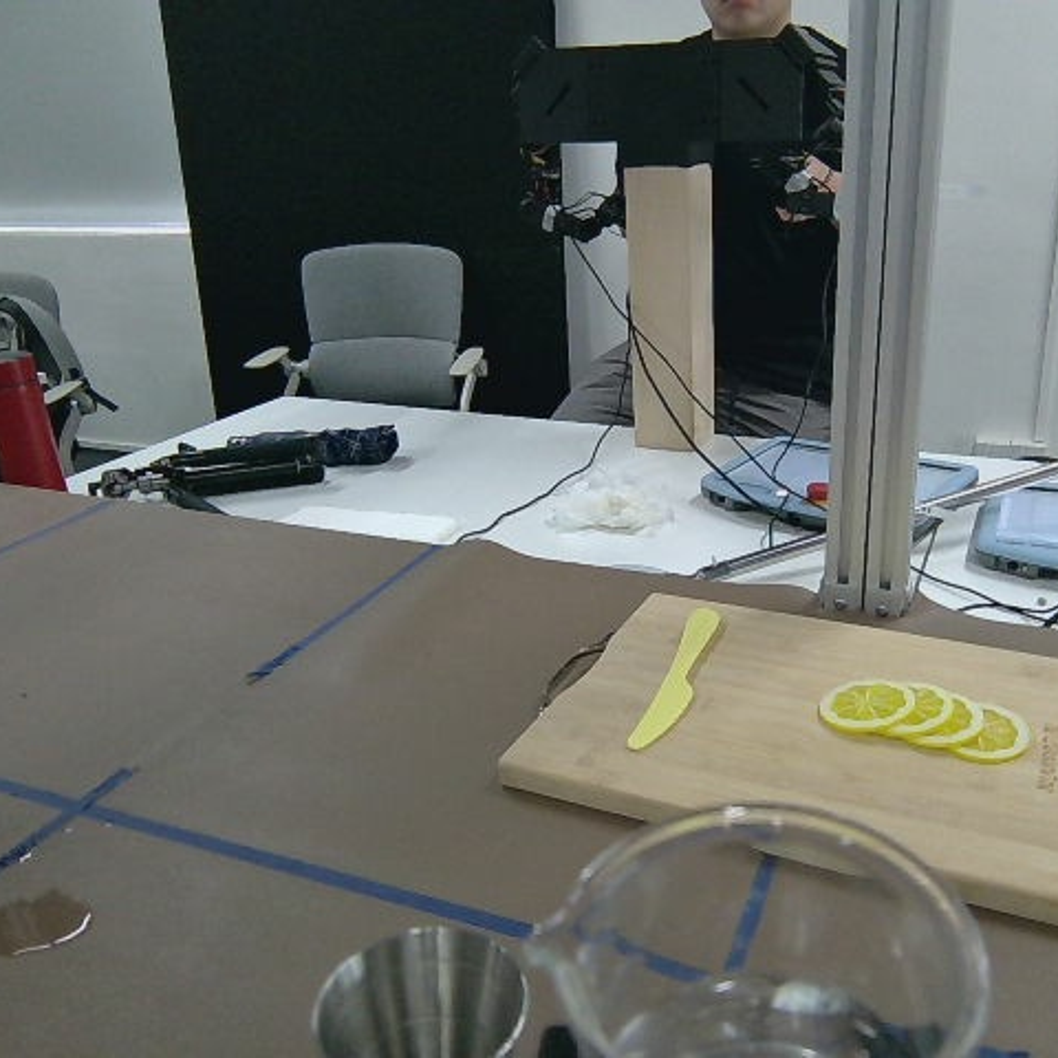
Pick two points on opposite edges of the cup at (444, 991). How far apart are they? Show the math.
Real span ≈ 4.9 cm
Edges: (320, 991), (527, 991)
Apparent span = 527 - 320 = 207 px
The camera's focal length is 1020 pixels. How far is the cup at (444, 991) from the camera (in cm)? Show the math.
Depth = focal length * real span / apparent span = 1020 * 4.9 / 207 = 24.1 cm
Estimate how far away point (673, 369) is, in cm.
144.6
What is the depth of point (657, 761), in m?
0.599
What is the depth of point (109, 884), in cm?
54.3
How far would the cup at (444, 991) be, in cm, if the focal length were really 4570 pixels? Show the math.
Depth = focal length * real span / apparent span = 4570 * 4.9 / 207 = 108.2 cm
